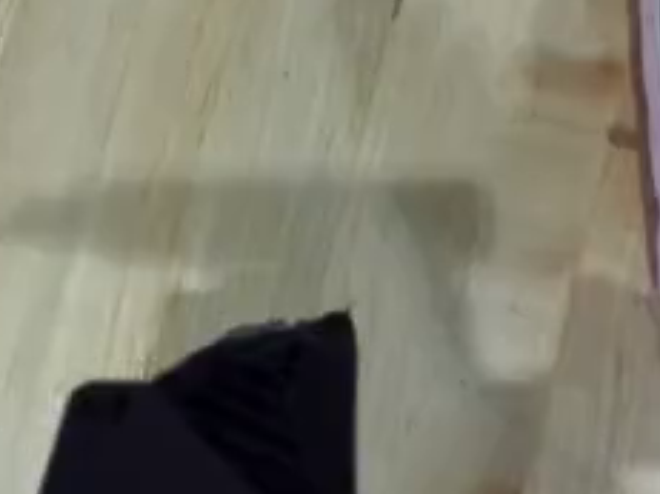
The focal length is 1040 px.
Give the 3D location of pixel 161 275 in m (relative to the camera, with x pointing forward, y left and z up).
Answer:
(0.386, 0.062, -0.011)

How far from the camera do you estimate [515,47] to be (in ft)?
1.29

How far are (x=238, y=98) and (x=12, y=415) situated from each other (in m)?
0.14

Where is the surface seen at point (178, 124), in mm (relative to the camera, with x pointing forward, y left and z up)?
(390, 56, 46)

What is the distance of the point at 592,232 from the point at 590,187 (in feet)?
0.06

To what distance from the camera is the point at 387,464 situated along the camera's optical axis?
15.06 inches

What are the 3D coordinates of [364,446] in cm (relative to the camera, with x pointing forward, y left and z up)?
(38.2, -1.3, -7.4)

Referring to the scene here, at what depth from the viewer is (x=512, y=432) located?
38.4 cm

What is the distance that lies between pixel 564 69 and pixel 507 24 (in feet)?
0.09

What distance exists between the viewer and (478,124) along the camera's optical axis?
15.42 inches

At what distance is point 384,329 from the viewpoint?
1.266 feet

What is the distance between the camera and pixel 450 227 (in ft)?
1.28

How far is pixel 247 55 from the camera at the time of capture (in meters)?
0.39

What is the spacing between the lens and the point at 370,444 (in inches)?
15.05

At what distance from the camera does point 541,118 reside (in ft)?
1.29

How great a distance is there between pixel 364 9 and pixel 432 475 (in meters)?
0.18

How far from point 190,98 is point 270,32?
0.04 metres

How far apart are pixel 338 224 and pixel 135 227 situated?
0.07 meters
